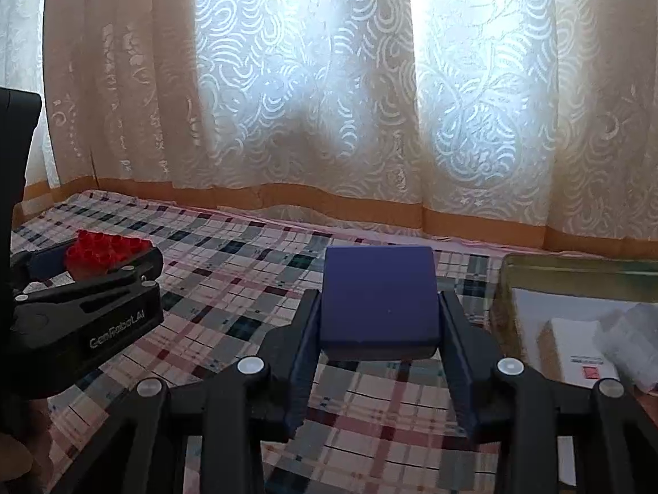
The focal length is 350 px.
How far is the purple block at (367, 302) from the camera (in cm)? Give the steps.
Real size ≈ 3.7 cm
Edges: (321, 302), (437, 302)
Apparent size = 437 − 321 = 116 px
Distance = focal length × real size ÷ apparent size = 350 × 3.7 ÷ 116 = 11.2 cm
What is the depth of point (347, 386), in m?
0.20
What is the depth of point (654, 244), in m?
0.33
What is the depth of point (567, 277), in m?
0.26
